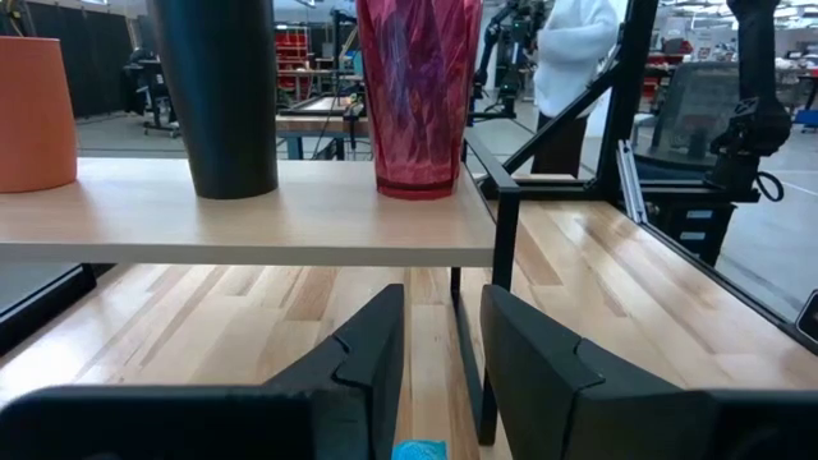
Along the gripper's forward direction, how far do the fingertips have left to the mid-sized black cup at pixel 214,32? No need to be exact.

7 inches

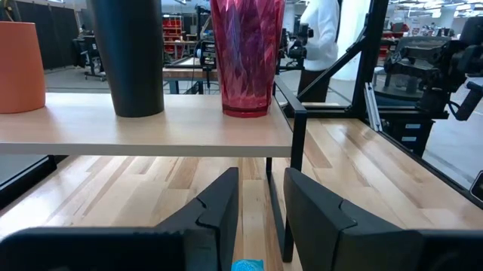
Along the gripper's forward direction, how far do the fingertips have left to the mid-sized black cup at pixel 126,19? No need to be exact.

7 inches

